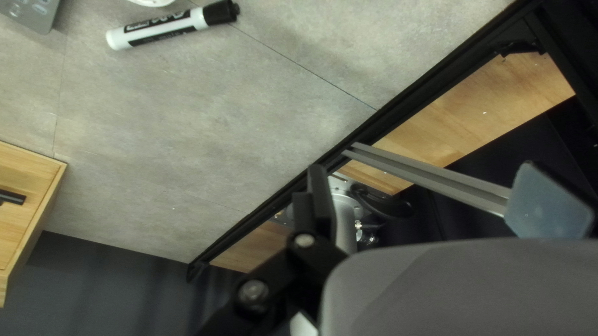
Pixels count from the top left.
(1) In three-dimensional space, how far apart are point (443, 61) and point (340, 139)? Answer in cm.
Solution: 14.4 cm.
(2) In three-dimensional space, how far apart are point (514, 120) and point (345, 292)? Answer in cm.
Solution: 39.0 cm.
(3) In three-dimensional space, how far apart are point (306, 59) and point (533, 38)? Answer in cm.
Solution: 18.2 cm.
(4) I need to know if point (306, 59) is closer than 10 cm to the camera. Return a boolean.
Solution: False
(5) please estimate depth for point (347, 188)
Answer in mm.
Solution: 512 mm.
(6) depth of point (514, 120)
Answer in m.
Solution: 0.375 m.
